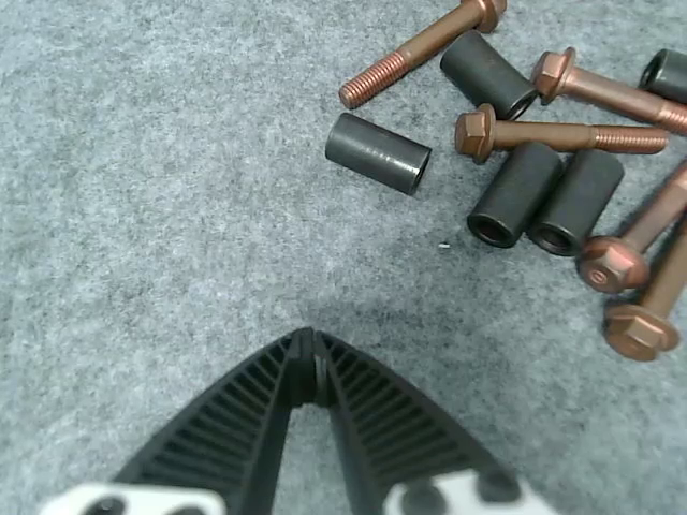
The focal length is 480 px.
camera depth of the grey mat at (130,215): 175 millimetres
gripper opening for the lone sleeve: 17 millimetres
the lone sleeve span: 35 millimetres
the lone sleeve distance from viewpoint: 164 millimetres
